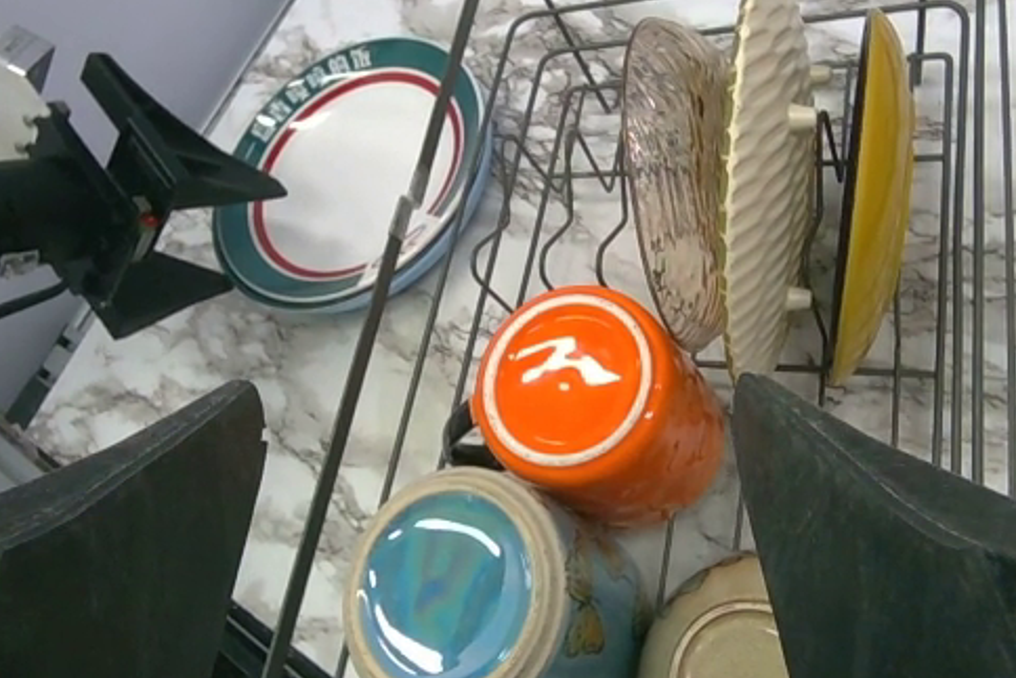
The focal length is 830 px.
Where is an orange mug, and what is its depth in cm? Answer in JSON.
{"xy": [590, 401], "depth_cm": 31.0}
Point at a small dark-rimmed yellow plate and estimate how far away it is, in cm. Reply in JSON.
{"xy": [880, 171], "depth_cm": 26.7}
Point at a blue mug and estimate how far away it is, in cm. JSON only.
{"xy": [496, 616], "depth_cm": 26.0}
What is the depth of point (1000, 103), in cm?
40.6
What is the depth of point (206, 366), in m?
0.568
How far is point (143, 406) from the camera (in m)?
0.580
